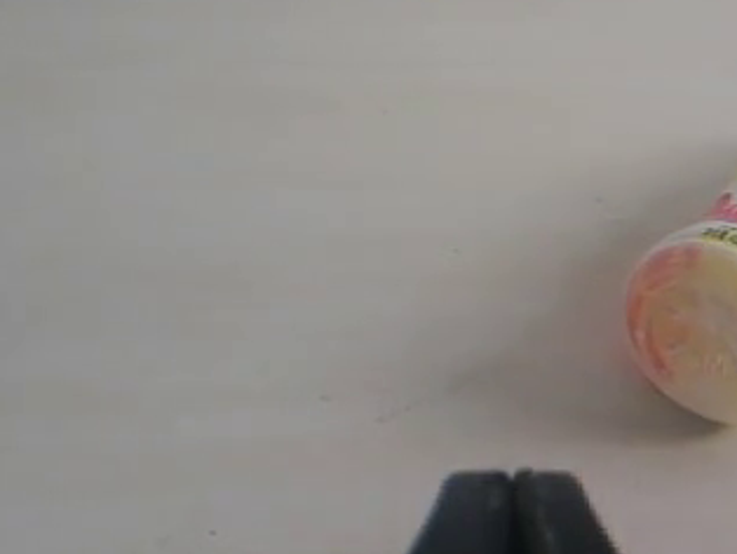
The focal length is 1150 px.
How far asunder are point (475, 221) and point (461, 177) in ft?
0.116

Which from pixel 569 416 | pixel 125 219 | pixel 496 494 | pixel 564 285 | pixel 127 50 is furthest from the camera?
pixel 127 50

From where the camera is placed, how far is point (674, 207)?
46.7 centimetres

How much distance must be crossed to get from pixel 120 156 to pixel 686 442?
282 mm

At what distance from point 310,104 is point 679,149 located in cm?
17.3

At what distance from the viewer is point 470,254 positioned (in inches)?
17.56

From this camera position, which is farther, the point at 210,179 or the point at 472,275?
the point at 210,179

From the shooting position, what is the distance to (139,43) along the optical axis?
0.610m

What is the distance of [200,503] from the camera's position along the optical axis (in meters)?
0.351

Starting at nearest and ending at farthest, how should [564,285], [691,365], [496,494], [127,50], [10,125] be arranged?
[496,494] → [691,365] → [564,285] → [10,125] → [127,50]

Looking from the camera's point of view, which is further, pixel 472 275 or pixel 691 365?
pixel 472 275

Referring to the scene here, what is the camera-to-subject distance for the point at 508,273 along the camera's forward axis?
43.5 cm

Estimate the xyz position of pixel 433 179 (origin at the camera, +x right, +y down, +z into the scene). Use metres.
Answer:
(0.027, -0.042, 0.491)

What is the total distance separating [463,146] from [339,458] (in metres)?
0.198

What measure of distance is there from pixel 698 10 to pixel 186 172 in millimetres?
306

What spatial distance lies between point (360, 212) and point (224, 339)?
91 mm

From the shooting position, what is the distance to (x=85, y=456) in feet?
1.216

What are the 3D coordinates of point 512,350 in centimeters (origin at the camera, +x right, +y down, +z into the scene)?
(5.0, 2.6, 39.8)

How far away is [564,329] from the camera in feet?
1.333

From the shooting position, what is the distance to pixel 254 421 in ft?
1.241

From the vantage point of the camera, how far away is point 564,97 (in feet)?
1.797

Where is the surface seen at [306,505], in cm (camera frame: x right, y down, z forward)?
(-1.8, 6.7, 34.7)

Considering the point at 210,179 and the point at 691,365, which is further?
the point at 210,179
